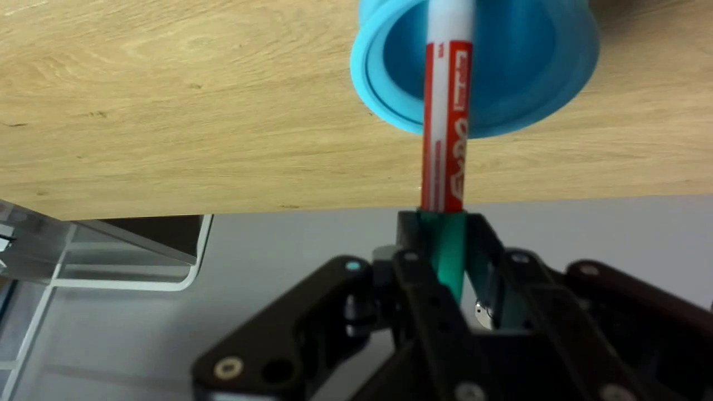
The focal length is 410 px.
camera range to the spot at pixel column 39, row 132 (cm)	42.3
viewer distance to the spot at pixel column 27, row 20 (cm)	27.6
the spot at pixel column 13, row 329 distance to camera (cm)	130.4
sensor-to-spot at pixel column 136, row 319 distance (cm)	106.4
